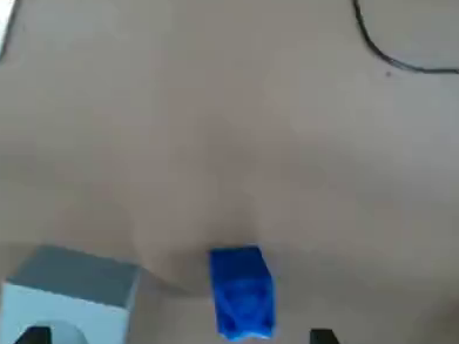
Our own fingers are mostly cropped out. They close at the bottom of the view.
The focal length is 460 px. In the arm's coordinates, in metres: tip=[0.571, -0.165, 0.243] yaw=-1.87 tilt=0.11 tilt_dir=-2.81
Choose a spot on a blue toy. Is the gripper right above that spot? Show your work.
Blue toy: at (241, 276)
Spot straight below the gripper: (184, 186)
Gap right in the image ≈ 0.043 m
Gap up in the image ≈ -0.061 m
Image right, in the arm's axes = (cos(yaw), sin(yaw)) = (cos(-1.87), sin(-1.87)) = (-0.295, -0.956)
Image up, in the arm's axes = (-sin(yaw), cos(yaw)) = (0.956, -0.295)
Move = gap right × image right + gap up × image up = 0.043 × (-0.295, -0.956) + (-0.061) × (0.956, -0.295) = (-0.071, -0.023) m
Goal = tip + move = (0.571, -0.165) + (-0.071, -0.023) = (0.500, -0.188) m
Length of the move = √((-0.071)² + (-0.023)²) = 0.075 m
Lined up (within 0.02 m)? 0.075 ≥ 0.02, so no
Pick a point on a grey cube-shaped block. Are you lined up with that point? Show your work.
Grey cube-shaped block: at (73, 292)
Spot straight below the gripper: (184, 186)
Gap right in the image ≈ -0.083 m
Gap up in the image ≈ -0.064 m
Image right, in the arm's axes = (cos(yaw), sin(yaw)) = (cos(-1.87), sin(-1.87)) = (-0.295, -0.956)
Image up, in the arm's axes = (-sin(yaw), cos(yaw)) = (0.956, -0.295)
Move = gap right × image right + gap up × image up = -0.083 × (-0.295, -0.956) + (-0.064) × (0.956, -0.295) = (-0.037, 0.098) m
Goal = tip + move = (0.571, -0.165) + (-0.037, 0.098) = (0.534, -0.067) m
Length of the move = √((-0.037)² + 0.098²) = 0.105 m
Lined up (within 0.02 m)? 0.105 ≥ 0.02, so no
